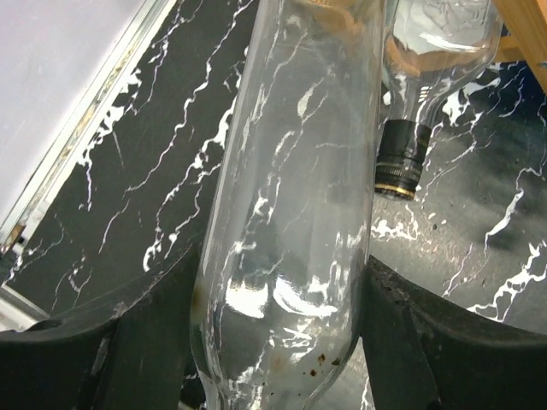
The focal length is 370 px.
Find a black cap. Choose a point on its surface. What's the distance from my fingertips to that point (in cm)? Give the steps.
Where the fingertips would meet: pixel (275, 252), depth ~ 14.9 cm
Black cap: pixel (404, 140), depth ~ 22.4 cm
Forward = object depth - fingertip depth = 22.4 - 14.9 = 7.5 cm
Right of the fingertips ~ 7.7 cm
Down from the fingertips ~ -5.9 cm
Distance = sqrt(forward**2 + right**2 + down**2) = sqrt(7.5**2 + 7.7**2 + (-5.9)**2) = 12.3 cm
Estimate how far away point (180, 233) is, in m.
0.33
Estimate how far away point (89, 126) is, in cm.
32.8
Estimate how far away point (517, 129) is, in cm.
31.9
